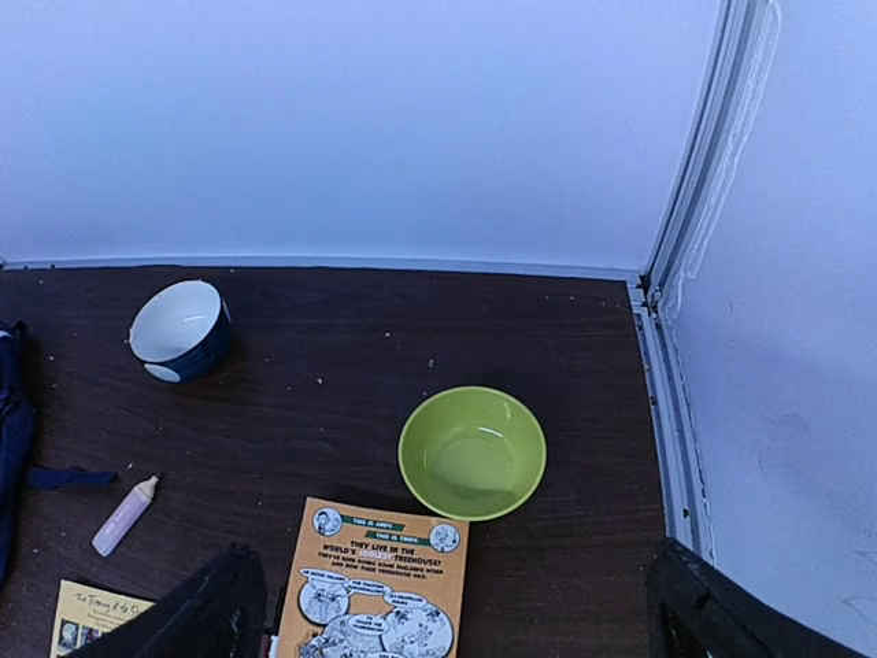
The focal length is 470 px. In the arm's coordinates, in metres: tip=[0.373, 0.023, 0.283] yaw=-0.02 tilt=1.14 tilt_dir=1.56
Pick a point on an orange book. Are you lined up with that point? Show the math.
Orange book: at (377, 583)
Going straight down, the gripper lands at: (461, 638)
Offset right in the image ≈ -0.061 m
Offset up in the image ≈ 0.041 m
Image right, in the arm's axes = (cos(yaw), sin(yaw)) = (cos(-0.02), sin(-0.02)) = (1.000, -0.020)
Image up, in the arm's axes = (-sin(yaw), cos(yaw)) = (0.020, 1.000)
Move = offset right × image right + offset up × image up = -0.061 × (1.000, -0.020) + 0.041 × (0.020, 1.000) = (-0.060, 0.042) m
Target = tip + move = (0.373, 0.023) + (-0.060, 0.042) = (0.313, 0.065) m
Distance to move = √((-0.060)² + 0.042²) = 0.073 m
Lined up (within 0.02 m)? 0.073 ≥ 0.02, so no
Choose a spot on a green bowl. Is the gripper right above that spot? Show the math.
Green bowl: at (472, 453)
Going straight down, the gripper lands at: (461, 638)
Offset right in the image ≈ 0.012 m
Offset up in the image ≈ 0.154 m
Image right, in the arm's axes = (cos(yaw), sin(yaw)) = (cos(-0.02), sin(-0.02)) = (1.000, -0.020)
Image up, in the arm's axes = (-sin(yaw), cos(yaw)) = (0.020, 1.000)
Move = offset right × image right + offset up × image up = 0.012 × (1.000, -0.020) + 0.154 × (0.020, 1.000) = (0.015, 0.154) m
Target = tip + move = (0.373, 0.023) + (0.015, 0.154) = (0.388, 0.177) m
Distance to move = √(0.015² + 0.154²) = 0.155 m
Lined up (within 0.02 m)? 0.155 ≥ 0.02, so no
